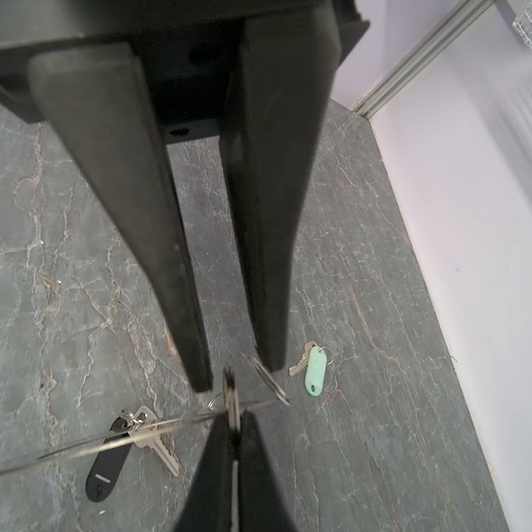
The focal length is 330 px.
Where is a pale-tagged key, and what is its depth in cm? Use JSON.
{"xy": [297, 369], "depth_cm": 34.2}
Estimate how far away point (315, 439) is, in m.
0.318
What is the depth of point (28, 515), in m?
0.195
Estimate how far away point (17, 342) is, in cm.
22.9
